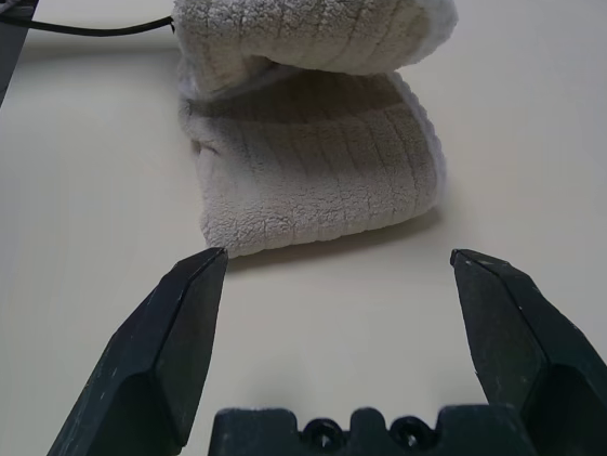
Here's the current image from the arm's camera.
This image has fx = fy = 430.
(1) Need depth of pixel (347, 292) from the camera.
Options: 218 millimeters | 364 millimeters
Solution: 218 millimeters
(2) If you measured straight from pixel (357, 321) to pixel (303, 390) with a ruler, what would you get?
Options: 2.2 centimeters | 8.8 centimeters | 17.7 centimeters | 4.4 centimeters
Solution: 4.4 centimeters
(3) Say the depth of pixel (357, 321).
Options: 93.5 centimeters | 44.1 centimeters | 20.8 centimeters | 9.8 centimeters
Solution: 20.8 centimeters
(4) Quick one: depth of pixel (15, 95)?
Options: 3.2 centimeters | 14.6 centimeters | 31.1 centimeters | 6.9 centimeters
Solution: 31.1 centimeters
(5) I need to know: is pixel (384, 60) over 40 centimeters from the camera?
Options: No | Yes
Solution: No
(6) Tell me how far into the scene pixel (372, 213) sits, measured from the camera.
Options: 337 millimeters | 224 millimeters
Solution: 224 millimeters
